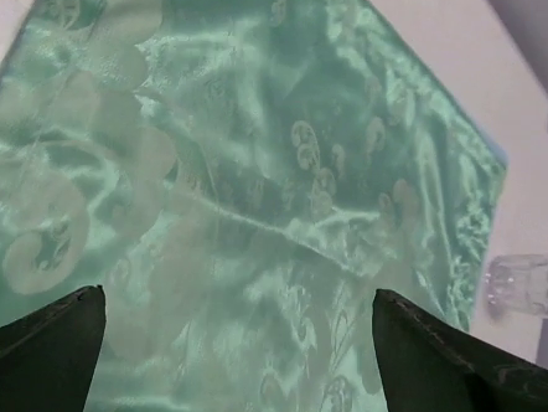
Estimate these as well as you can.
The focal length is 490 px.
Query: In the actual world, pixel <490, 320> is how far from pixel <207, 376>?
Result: That's roughly 18.0 in.
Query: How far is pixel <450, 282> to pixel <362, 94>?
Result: 10.0 in
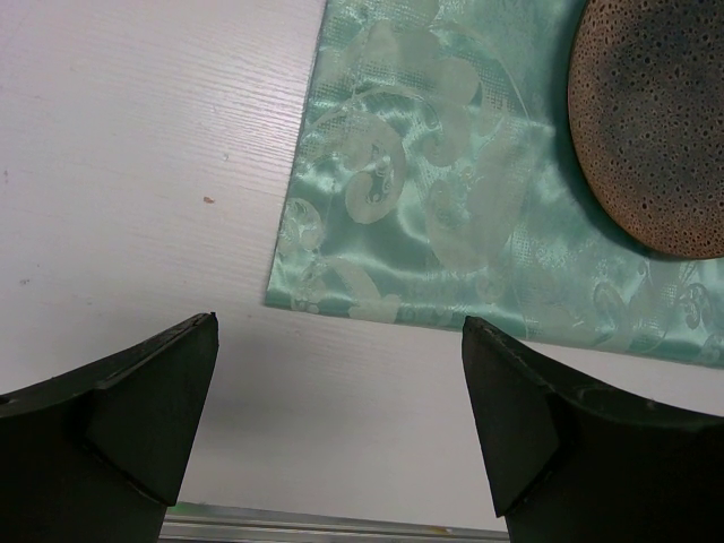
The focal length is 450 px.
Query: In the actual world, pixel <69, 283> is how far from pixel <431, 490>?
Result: That's roughly 11.6 in.
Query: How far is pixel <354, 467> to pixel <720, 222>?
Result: 13.4 in
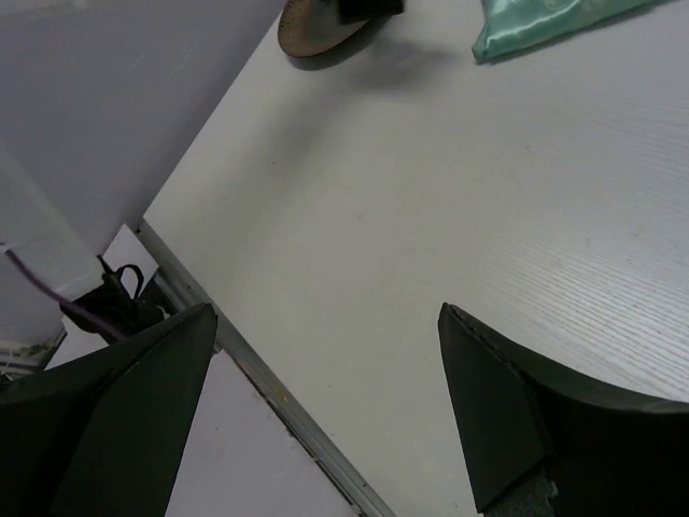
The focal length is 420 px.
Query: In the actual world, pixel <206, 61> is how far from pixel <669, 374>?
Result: That's roughly 32.5 in.
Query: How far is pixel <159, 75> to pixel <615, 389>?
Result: 33.3 in
